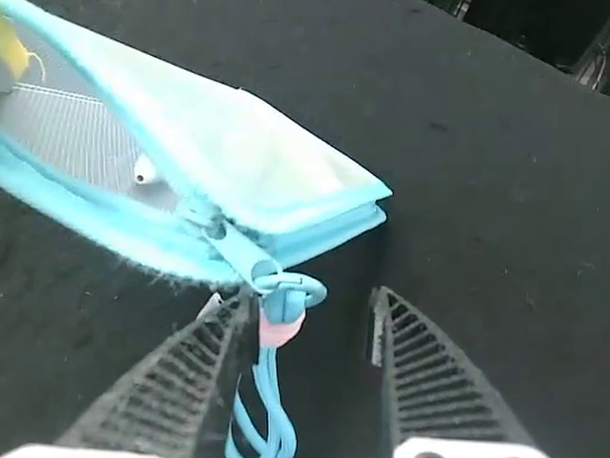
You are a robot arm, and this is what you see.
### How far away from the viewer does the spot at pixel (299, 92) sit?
13.3 inches

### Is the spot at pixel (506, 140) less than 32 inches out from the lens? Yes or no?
yes

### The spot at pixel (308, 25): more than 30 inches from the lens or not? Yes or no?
no

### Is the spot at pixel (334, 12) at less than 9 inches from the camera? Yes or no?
no

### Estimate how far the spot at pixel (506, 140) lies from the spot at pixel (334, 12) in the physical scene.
6.2 inches

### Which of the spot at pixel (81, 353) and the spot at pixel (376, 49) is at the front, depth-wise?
the spot at pixel (81, 353)

